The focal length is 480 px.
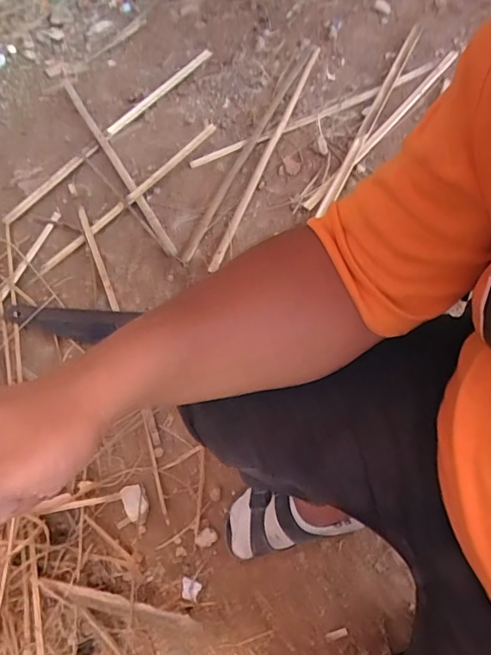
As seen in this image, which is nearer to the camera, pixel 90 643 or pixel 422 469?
pixel 422 469

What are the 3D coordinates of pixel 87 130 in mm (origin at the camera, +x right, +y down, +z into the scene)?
(-408, -508, 1244)

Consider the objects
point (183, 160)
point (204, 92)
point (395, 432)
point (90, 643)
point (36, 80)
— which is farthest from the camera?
point (36, 80)

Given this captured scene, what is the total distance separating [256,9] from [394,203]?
1.359 m

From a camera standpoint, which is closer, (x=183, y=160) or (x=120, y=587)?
(x=120, y=587)

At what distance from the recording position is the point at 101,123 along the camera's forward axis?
1.237 m

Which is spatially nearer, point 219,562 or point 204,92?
point 219,562

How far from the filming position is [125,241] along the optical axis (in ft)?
3.427

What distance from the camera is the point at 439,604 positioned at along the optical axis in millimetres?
388

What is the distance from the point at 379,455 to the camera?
0.408 metres

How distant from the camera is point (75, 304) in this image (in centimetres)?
99.9

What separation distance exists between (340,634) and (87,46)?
1.642m

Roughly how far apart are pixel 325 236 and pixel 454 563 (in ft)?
0.915

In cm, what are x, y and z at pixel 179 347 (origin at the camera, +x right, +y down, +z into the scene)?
(-4.2, 1.3, 31.0)

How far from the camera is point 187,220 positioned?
1045 millimetres

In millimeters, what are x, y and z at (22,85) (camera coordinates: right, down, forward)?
(-657, -713, 1422)

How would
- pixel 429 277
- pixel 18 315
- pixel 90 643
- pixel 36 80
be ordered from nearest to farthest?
pixel 429 277, pixel 90 643, pixel 18 315, pixel 36 80

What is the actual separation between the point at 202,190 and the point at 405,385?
2.610 ft

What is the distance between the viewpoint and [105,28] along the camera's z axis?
1.486m

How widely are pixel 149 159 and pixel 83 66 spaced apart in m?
0.547

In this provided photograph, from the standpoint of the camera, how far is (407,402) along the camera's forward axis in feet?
1.342

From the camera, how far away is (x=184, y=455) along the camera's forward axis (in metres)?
0.841

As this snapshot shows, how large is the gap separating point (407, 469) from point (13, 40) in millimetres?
1840
